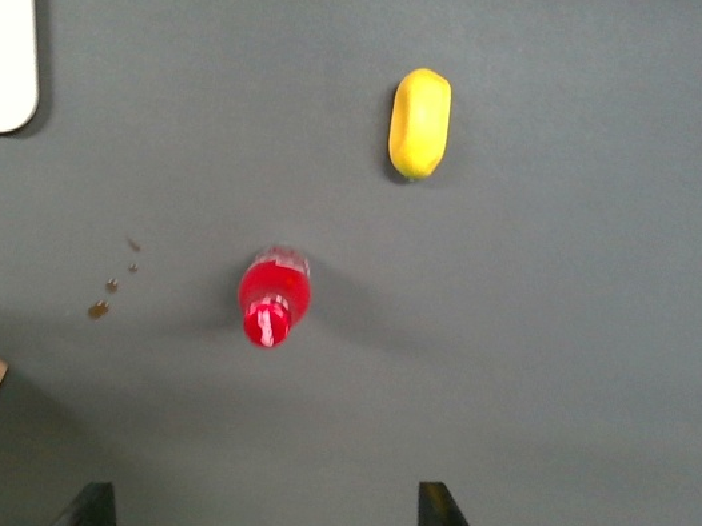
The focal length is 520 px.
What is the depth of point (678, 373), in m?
0.496
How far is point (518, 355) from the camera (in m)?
0.492
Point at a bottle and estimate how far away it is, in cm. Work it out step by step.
Location: (276, 281)
Edge pixels: (243, 275), (302, 316)
Size in the image = √((302 - 243)² + (316 - 275)²) = 72 px
Real size ≈ 5.0 cm
Depth = focal length · real size / size in the image = 520 · 5.0 / 72 = 36.1 cm
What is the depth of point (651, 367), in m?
0.494
